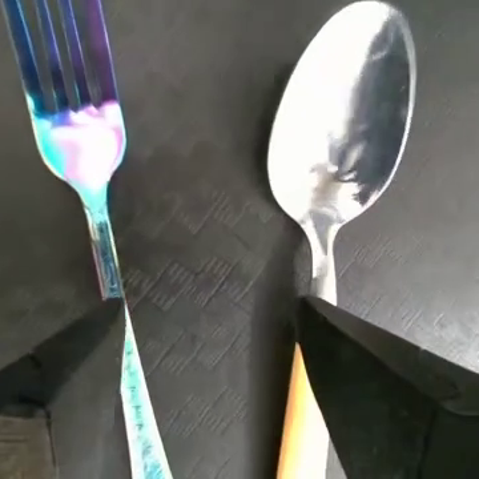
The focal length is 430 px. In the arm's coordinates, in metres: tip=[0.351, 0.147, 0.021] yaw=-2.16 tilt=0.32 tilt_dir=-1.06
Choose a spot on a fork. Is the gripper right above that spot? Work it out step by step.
Fork: pixel (85, 147)
Going straight down, the gripper lands at: (198, 293)
Gap right in the image ≈ -0.033 m
Gap up in the image ≈ 0.044 m
Image right, in the arm's axes = (cos(yaw), sin(yaw)) = (cos(-2.16), sin(-2.16)) = (-0.556, -0.831)
Image up, in the arm's axes = (-sin(yaw), cos(yaw)) = (0.831, -0.556)
Move = gap right * image right + gap up * image up = -0.033 * (-0.556, -0.831) + 0.044 * (0.831, -0.556) = (0.055, 0.003) m
Goal = tip + move = (0.351, 0.147) + (0.055, 0.003) = (0.406, 0.150) m
Length of the move = sqrt(0.055^2 + 0.003^2) = 0.055 m
Lined up (within 0.02 m)? 0.055 >= 0.02, so no
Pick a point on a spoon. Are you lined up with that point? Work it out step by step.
Spoon: pixel (342, 113)
Going straight down, the gripper lands at: (198, 293)
Gap right in the image ≈ 0.041 m
Gap up in the image ≈ 0.054 m
Image right, in the arm's axes = (cos(yaw), sin(yaw)) = (cos(-2.16), sin(-2.16)) = (-0.556, -0.831)
Image up, in the arm's axes = (-sin(yaw), cos(yaw)) = (0.831, -0.556)
Move = gap right * image right + gap up * image up = 0.041 * (-0.556, -0.831) + 0.054 * (0.831, -0.556) = (0.022, -0.064) m
Goal = tip + move = (0.351, 0.147) + (0.022, -0.064) = (0.373, 0.083) m
Length of the move = sqrt(0.022^2 + (-0.064)^2) = 0.068 m
Lined up (within 0.02 m)? 0.068 >= 0.02, so no
